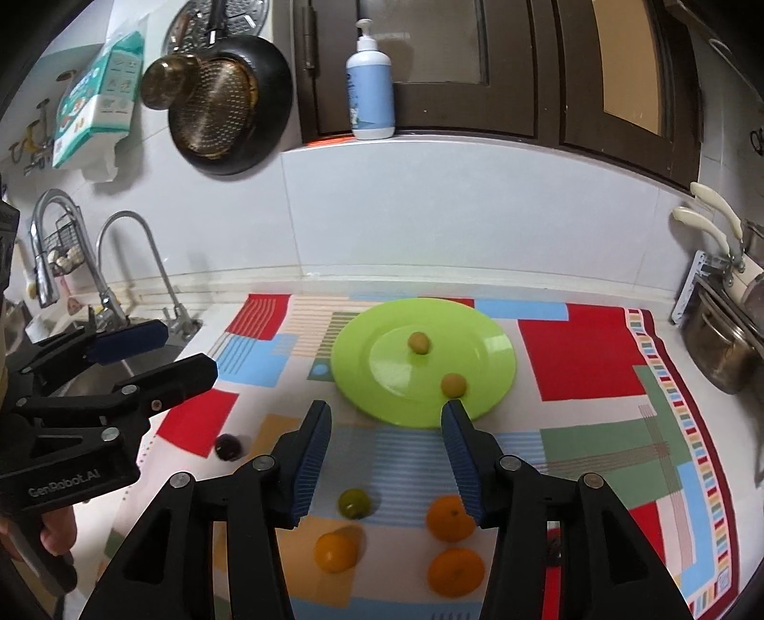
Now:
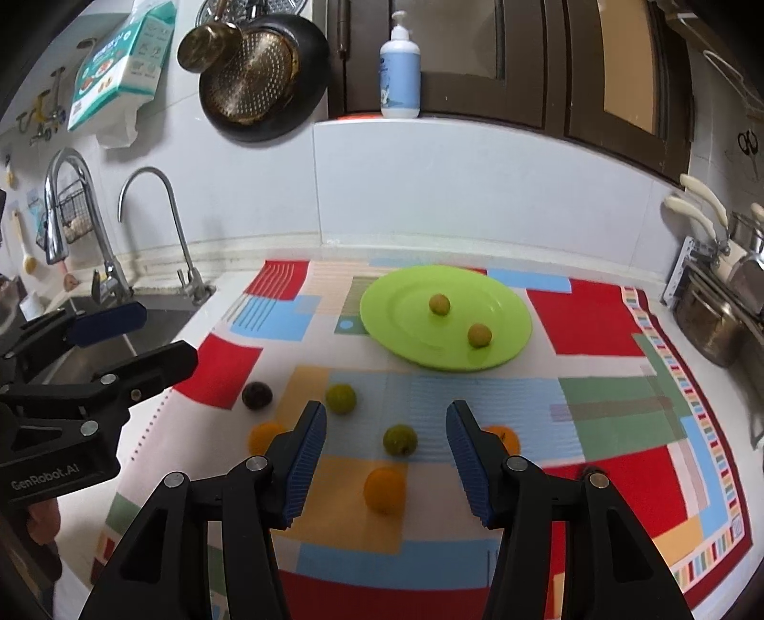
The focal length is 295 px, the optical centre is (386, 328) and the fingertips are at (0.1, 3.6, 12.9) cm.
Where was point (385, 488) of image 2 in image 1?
[339, 549]
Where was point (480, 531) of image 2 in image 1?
[429, 594]
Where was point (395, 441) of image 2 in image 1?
[349, 507]
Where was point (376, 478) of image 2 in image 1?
[330, 539]
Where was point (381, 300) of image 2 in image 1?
[358, 340]
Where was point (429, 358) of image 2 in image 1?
[398, 411]
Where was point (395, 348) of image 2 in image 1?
[362, 401]
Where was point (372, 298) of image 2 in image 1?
[349, 337]
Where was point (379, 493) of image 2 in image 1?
[332, 553]
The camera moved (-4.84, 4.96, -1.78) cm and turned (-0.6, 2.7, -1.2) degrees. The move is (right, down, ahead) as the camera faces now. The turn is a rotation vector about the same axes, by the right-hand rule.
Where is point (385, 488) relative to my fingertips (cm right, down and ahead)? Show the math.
In image 1: (339, 549)
Lens distortion: too large to triangulate
Depth by eye ≈ 18.1 cm
Right of the camera ≈ 0.0 cm
Down from the camera ≈ 11.1 cm
From the fingertips = (right, down, depth) - fingertips = (0.0, 11.1, 18.1) - (0.1, 3.6, 12.9) = (-0.1, 7.5, 5.2) cm
Would the fingertips close on that exact spot? no
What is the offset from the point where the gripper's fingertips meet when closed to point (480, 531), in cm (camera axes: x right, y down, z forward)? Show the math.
In image 1: (429, 594)
Lens distortion: too large to triangulate
Depth by eye ≈ 17.2 cm
Right of the camera ≈ 7.0 cm
Down from the camera ≈ 15.0 cm
From the fingertips = (right, down, depth) - fingertips = (7.0, 15.0, 17.2) - (0.1, 3.6, 12.9) = (6.9, 11.4, 4.3) cm
Would the fingertips close on that exact spot? no
